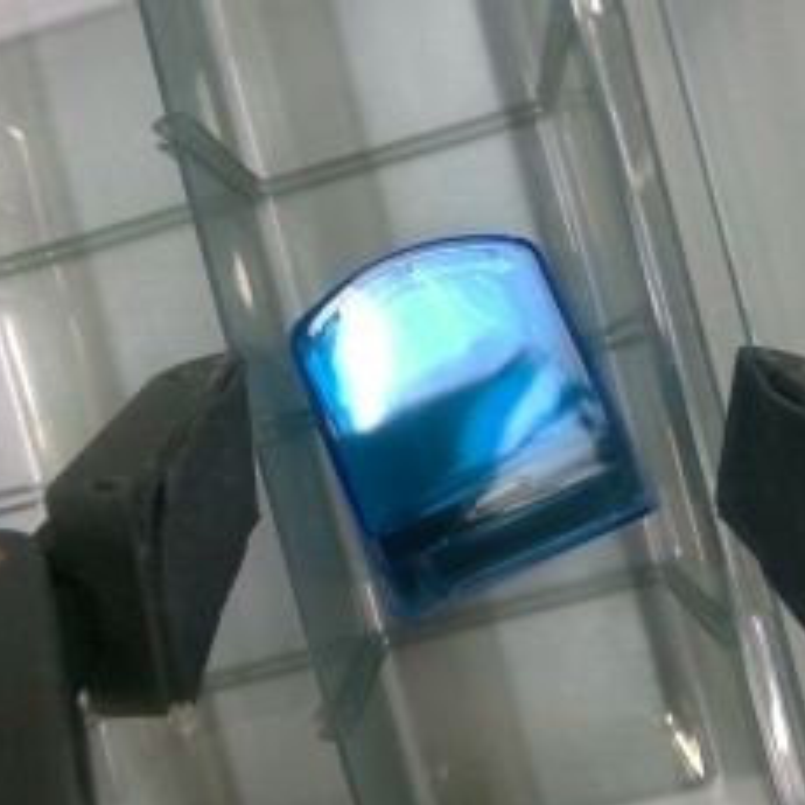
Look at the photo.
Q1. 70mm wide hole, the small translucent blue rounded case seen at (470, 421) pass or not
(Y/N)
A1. Y.

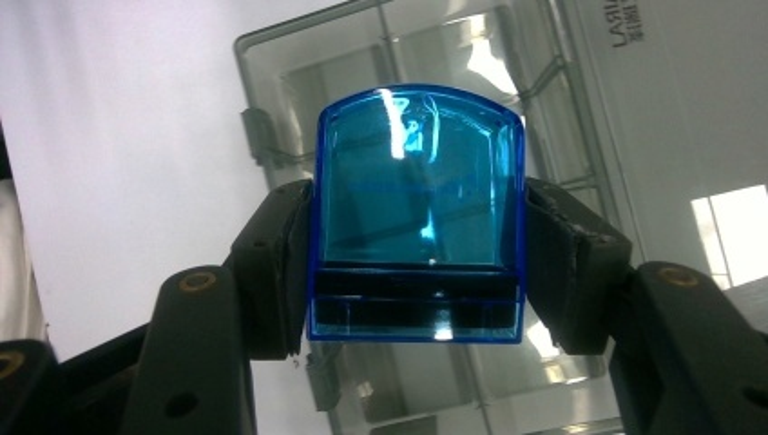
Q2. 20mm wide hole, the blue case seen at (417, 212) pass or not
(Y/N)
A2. N.

